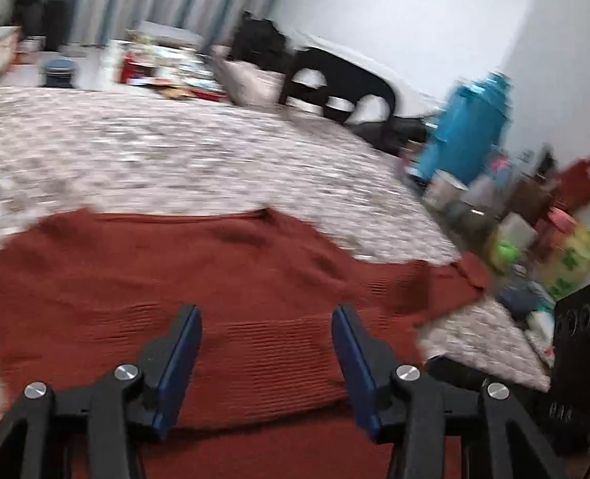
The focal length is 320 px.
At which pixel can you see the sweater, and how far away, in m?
(216, 284), 0.258 m

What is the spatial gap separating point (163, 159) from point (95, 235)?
17.3 cm

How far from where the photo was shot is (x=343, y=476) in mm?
173

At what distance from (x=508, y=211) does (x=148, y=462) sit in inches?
34.00

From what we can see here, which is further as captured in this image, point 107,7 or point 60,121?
point 107,7

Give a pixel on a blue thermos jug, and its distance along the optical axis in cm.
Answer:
(472, 127), 66.8 cm

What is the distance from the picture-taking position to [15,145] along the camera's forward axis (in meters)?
0.259

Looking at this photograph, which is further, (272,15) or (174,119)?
(272,15)

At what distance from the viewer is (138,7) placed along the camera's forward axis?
280.0cm

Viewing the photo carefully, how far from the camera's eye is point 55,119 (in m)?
0.329

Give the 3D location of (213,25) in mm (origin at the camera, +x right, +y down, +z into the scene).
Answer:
(-1001, -2788, 3420)

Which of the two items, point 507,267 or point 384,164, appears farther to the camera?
point 384,164

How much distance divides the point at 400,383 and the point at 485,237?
27.60 inches

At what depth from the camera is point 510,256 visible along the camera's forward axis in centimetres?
57.7

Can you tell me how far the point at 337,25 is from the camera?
2.732m

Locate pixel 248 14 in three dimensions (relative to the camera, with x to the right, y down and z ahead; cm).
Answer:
(-52.0, -284.0, 330.5)

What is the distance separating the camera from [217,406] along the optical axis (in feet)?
0.570

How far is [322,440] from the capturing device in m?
0.190

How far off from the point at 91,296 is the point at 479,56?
2493mm

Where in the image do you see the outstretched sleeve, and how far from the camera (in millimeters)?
(436, 284), 417 millimeters
